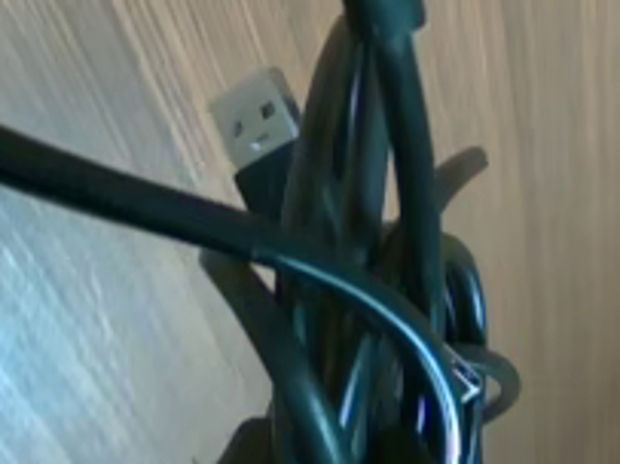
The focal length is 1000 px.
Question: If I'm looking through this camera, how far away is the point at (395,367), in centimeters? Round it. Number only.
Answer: 10

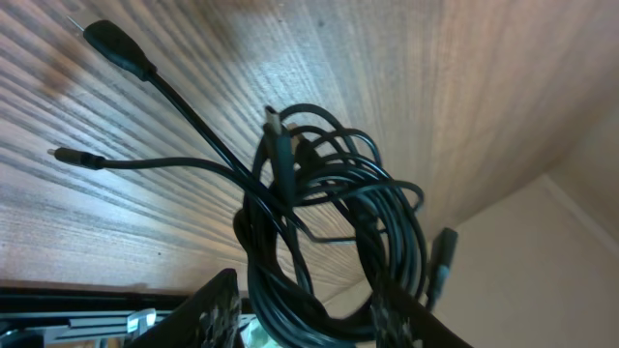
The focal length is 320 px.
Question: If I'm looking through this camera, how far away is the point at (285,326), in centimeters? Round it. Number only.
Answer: 12

